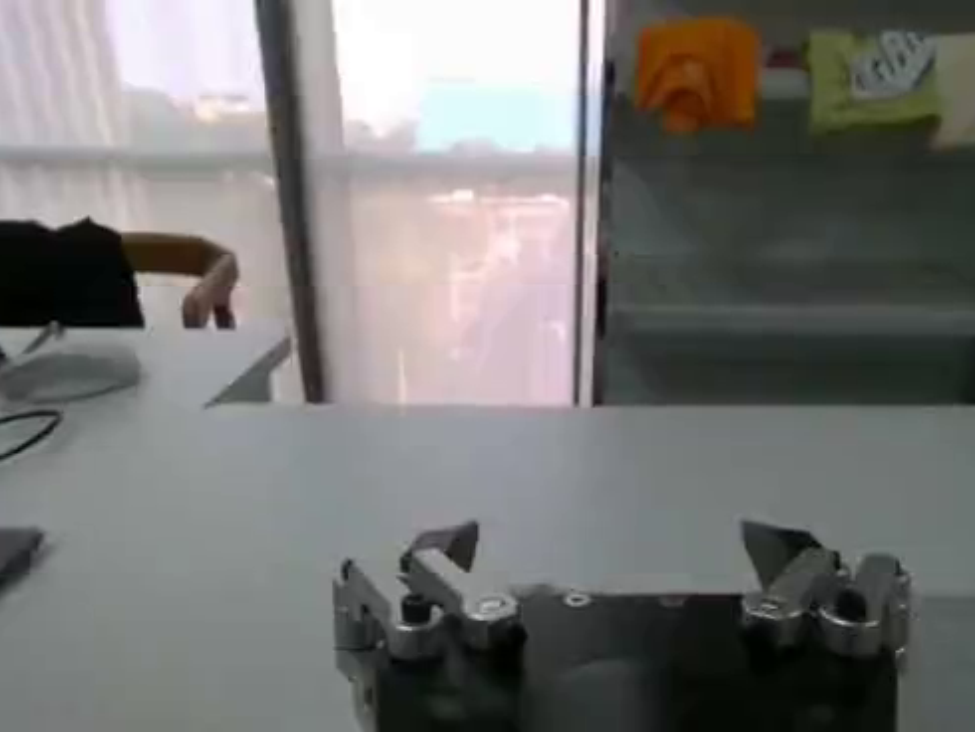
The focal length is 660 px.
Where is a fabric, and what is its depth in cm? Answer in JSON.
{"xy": [697, 54], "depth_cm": 93.6}
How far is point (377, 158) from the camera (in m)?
1.56
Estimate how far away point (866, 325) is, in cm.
107.2
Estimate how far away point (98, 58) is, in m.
1.50
